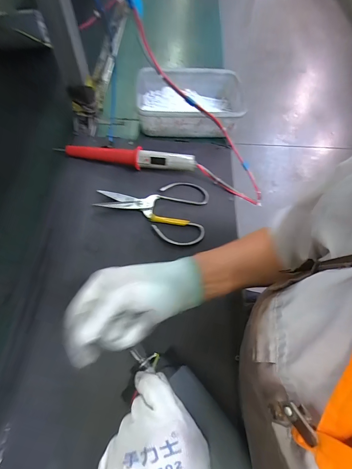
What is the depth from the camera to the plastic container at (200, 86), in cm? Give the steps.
Edge pixels: (136, 102), (244, 103)
Actual size parallel to the image plane ≈ 23.5 cm
Size in pixels = sqrt((244 - 136)^2 + (103 - 102)^2) = 108 px
Focal length ≈ 270 px
Depth = focal length * actual size / size in pixels = 270 * 23.5 / 108 = 58.8 cm
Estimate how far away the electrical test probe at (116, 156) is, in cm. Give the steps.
Edge pixels: (66, 154), (195, 158)
Actual size parallel to the image plane ≈ 25.1 cm
Size in pixels = sqrt((195 - 66)^2 + (158 - 154)^2) = 129 px
Depth = focal length * actual size / size in pixels = 270 * 25.1 / 129 = 52.5 cm
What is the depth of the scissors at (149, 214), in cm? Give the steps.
Edge pixels: (96, 191), (206, 203)
Actual size parallel to the image plane ≈ 19.9 cm
Size in pixels = sqrt((206 - 96)^2 + (203 - 191)^2) = 111 px
Depth = focal length * actual size / size in pixels = 270 * 19.9 / 111 = 48.4 cm
